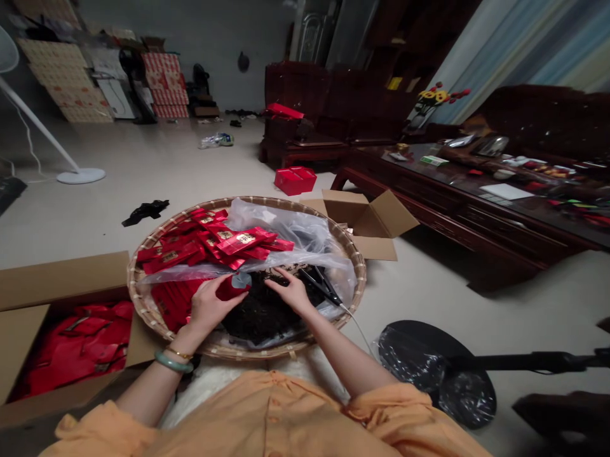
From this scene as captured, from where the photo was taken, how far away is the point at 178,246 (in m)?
0.517

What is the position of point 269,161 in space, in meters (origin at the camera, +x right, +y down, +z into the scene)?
(-0.391, -0.985, 2.136)

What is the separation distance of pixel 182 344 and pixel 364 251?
0.804 m

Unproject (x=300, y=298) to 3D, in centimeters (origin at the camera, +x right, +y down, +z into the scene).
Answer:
(-1.2, 19.8, 43.2)

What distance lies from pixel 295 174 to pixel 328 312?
1.530 meters

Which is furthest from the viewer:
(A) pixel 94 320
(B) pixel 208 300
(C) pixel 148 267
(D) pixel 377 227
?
(D) pixel 377 227

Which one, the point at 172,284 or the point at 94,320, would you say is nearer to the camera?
the point at 172,284

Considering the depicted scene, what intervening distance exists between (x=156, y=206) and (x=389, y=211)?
1487mm

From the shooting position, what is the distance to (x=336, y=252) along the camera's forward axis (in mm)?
685

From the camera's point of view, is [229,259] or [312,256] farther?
[312,256]

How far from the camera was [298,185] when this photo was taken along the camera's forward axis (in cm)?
169.5

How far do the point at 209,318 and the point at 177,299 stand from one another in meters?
0.158

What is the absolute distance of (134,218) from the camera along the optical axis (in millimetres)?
1155

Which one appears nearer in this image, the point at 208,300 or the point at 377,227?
the point at 208,300

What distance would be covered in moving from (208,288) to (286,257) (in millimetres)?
225

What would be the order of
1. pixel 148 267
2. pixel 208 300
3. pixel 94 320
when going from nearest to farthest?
pixel 208 300 < pixel 148 267 < pixel 94 320

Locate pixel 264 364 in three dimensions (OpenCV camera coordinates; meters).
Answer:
(-0.102, 0.450, 0.486)

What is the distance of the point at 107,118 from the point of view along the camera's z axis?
278.7 centimetres

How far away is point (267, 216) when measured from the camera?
568 millimetres

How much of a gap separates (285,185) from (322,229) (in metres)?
1.149

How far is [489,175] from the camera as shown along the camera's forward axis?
1489 mm

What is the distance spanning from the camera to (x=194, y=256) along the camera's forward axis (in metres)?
0.490

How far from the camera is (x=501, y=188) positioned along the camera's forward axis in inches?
49.91
